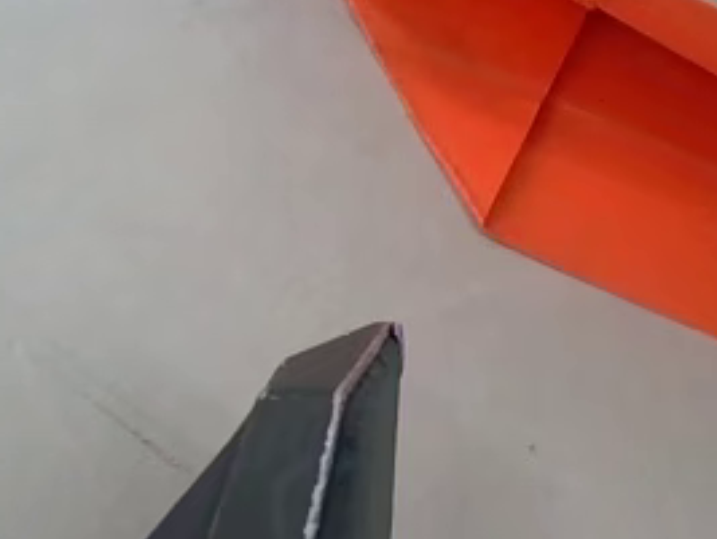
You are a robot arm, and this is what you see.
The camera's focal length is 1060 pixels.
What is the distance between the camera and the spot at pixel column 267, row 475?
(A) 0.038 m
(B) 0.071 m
B
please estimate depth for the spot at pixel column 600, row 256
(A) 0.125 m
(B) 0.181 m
B
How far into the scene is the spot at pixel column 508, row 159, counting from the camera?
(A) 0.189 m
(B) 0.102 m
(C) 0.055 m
A
